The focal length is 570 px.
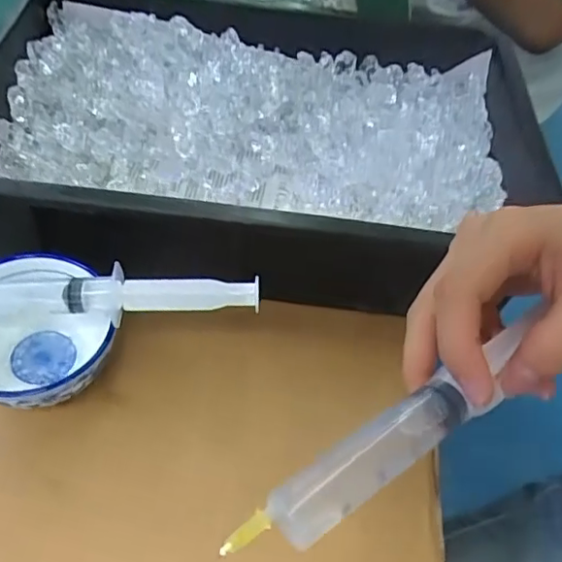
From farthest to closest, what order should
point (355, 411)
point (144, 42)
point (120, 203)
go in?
point (144, 42)
point (355, 411)
point (120, 203)

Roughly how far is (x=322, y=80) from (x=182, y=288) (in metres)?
0.29

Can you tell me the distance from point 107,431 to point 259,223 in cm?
16.0

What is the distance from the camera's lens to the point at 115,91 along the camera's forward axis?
490 millimetres

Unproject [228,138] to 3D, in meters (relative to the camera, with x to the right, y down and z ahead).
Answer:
(-0.047, -0.124, 0.504)

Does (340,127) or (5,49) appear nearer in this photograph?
(5,49)

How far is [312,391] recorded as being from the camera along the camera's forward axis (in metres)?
0.38

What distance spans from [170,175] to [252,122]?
93mm

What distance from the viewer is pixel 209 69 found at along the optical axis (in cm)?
50.4

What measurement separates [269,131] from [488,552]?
388mm

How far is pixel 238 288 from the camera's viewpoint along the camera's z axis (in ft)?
1.07

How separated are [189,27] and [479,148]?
27.3 cm

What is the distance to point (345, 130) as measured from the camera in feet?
1.69

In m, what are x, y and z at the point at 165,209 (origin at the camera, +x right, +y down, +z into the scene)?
(-0.069, -0.042, 0.338)

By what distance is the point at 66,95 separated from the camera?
47.2cm

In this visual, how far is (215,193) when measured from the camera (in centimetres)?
46.7

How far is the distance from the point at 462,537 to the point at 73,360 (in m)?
0.32

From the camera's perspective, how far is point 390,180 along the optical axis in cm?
46.0

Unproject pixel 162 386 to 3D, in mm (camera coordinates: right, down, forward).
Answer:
(-78, 70, 363)

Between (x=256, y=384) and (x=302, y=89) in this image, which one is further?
(x=302, y=89)

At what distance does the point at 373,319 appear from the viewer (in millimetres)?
418

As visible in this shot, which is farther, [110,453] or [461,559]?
[461,559]

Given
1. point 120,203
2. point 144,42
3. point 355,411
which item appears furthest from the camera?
point 144,42
